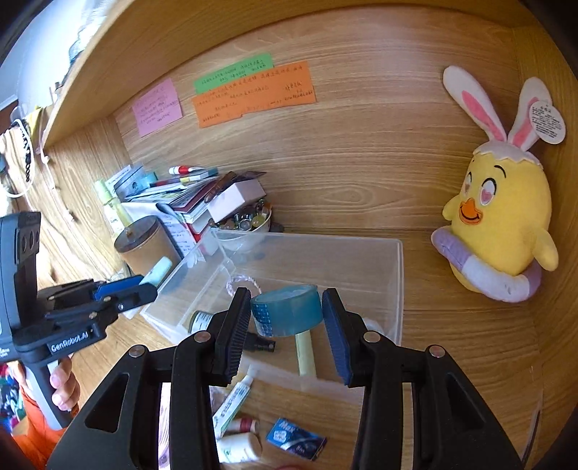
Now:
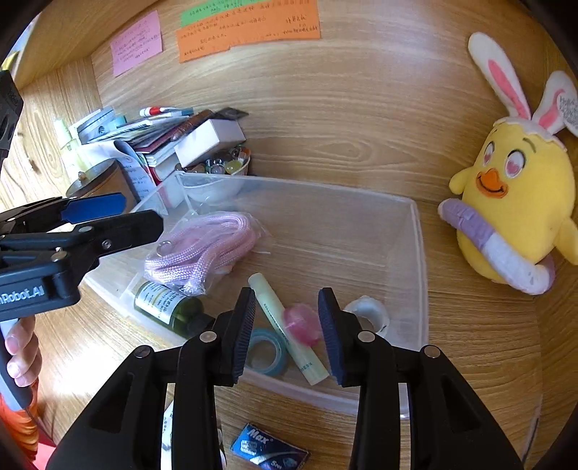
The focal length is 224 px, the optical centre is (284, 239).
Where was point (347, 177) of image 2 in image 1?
[354, 218]
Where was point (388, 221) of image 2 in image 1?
[382, 258]
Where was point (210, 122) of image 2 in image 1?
[235, 185]
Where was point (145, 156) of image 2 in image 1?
[182, 214]
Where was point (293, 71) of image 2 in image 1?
[297, 133]
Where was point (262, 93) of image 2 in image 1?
[275, 154]
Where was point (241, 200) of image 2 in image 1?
[267, 249]
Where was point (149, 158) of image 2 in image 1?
[186, 216]
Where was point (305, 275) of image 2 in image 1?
hidden
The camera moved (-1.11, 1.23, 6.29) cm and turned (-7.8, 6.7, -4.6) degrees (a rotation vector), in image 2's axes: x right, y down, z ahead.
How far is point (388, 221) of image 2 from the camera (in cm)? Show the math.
Match in image 1: (382, 258)
Lens distortion: too large to triangulate
Depth by eye ≈ 18.6 cm
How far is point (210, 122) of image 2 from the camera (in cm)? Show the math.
Match in image 1: (235, 185)
Lens distortion: too large to triangulate
Depth by eye ≈ 23.1 cm
